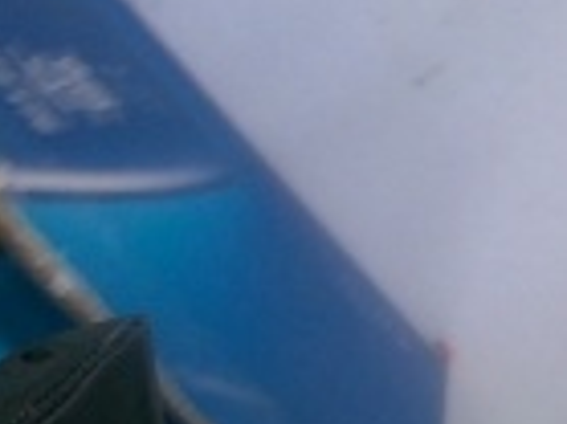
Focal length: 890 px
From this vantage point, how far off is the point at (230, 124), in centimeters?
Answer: About 29.7 cm
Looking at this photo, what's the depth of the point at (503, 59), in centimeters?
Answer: About 28.3 cm
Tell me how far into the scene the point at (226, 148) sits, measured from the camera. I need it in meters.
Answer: About 0.272 m
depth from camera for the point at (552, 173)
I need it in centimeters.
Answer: About 28.6 cm
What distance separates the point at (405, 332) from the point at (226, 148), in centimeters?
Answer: About 8.2 cm
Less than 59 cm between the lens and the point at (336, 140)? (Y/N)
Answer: Y
